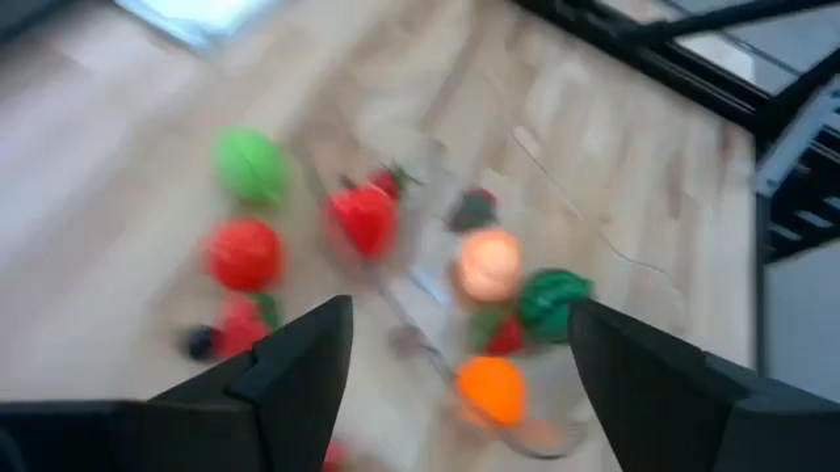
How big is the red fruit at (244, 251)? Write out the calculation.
Real span ≈ 5.2 cm
Endpoints: (244, 218), (244, 290)
Span in pixels = 290 − 218 = 72 px
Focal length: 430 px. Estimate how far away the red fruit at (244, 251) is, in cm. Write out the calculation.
Distance = focal length × real span ÷ span in pixels = 430 × 5.2 ÷ 72 = 31.1 cm
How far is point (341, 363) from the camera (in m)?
0.095
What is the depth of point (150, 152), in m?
0.349
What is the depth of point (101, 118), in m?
0.351
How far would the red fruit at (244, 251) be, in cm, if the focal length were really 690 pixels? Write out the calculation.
Distance = focal length × real span ÷ span in pixels = 690 × 5.2 ÷ 72 = 49.8 cm
